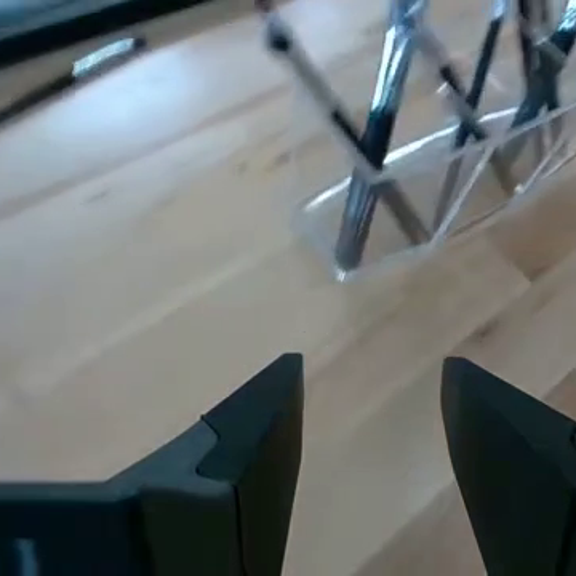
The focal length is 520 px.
gap between jaw tips and the slim dark-handled brush seen at column 119, row 50? Around 0.292 metres
